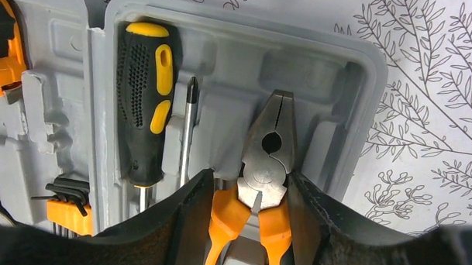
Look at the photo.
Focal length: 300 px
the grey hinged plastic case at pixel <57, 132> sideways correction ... 115 millimeters left.
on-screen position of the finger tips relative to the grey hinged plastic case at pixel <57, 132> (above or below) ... Below.
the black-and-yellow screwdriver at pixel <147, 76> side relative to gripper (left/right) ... Left.
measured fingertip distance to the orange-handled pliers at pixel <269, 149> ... 19 millimeters.
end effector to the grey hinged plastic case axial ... 36 millimeters.
